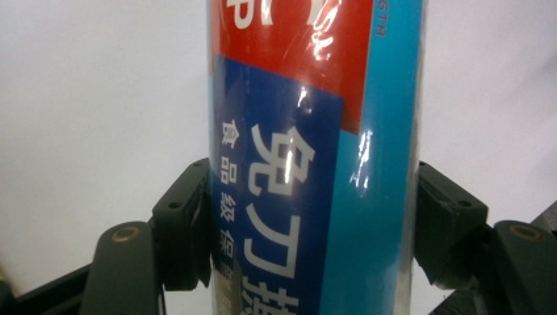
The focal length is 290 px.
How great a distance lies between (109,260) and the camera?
0.06 m

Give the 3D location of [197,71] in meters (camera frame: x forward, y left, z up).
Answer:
(0.226, 0.063, 0.068)

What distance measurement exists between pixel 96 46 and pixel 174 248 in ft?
0.69

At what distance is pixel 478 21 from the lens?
0.865 feet

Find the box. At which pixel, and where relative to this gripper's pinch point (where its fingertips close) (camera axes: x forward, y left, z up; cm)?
(315, 163), offset (-5.3, 0.3, 0.5)

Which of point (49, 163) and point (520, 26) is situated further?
point (520, 26)

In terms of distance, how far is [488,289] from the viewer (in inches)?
2.55

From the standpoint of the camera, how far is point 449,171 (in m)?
0.26

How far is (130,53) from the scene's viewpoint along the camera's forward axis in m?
0.22

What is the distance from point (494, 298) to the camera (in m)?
0.06

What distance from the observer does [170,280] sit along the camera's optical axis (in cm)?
7.3

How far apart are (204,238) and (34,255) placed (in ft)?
0.68

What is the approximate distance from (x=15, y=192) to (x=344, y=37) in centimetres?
25.8

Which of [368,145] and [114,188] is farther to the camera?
[114,188]

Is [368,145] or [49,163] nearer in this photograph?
[368,145]

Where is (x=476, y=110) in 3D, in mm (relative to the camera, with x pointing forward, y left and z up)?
(262, -185, 43)

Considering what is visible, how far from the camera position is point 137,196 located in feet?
0.71

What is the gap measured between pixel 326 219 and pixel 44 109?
241mm
